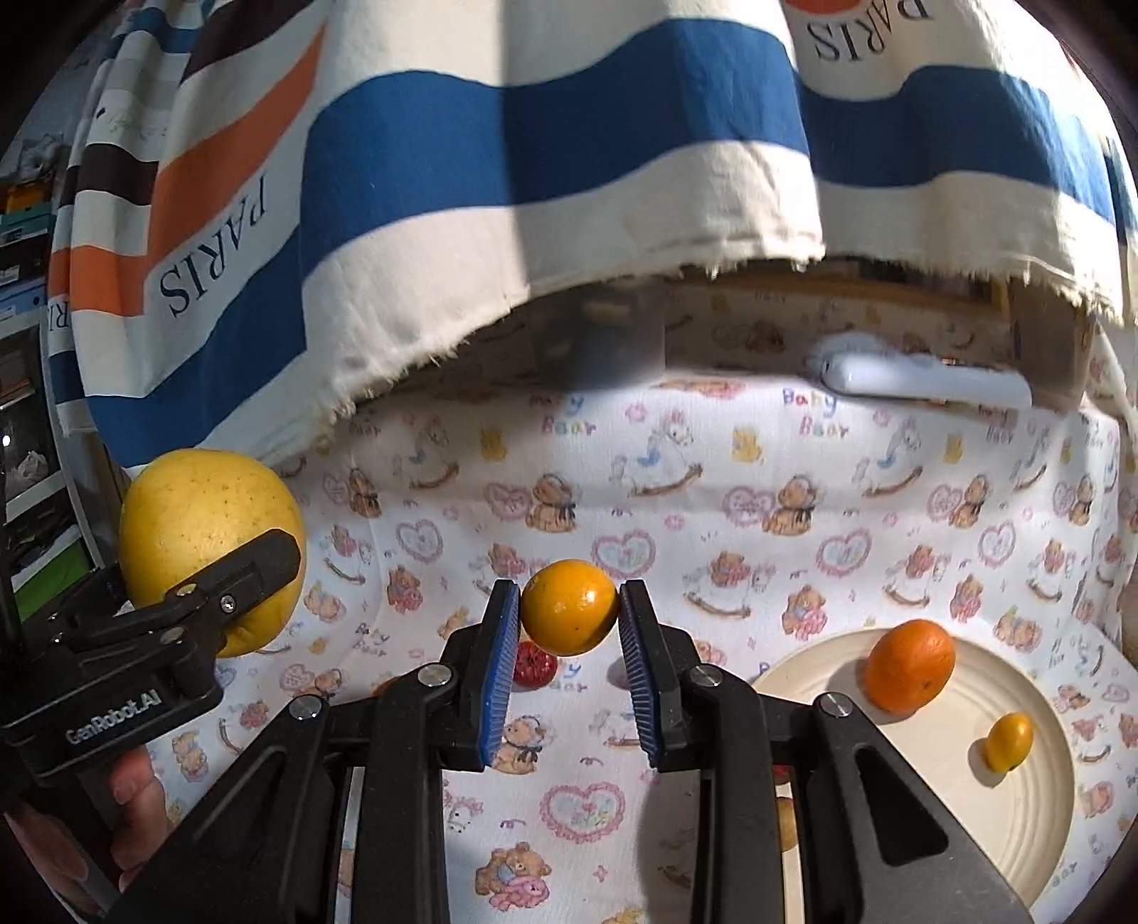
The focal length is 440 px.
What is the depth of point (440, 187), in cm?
12.1
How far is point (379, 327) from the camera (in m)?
0.121
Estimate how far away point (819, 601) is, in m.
0.226
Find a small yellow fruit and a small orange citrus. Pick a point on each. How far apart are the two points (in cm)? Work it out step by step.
Small yellow fruit: at (570, 604), depth ≈ 11.0 cm
Small orange citrus: at (910, 662), depth ≈ 14.0 cm
Offset across the image ≈ 16.2 cm
Depth offset = 14.0 − 11.0 = 3.0 cm
Straight-line distance = √(offset across the image² + depth offset²) = √(16.2² + 3.0²) = 16.5 cm
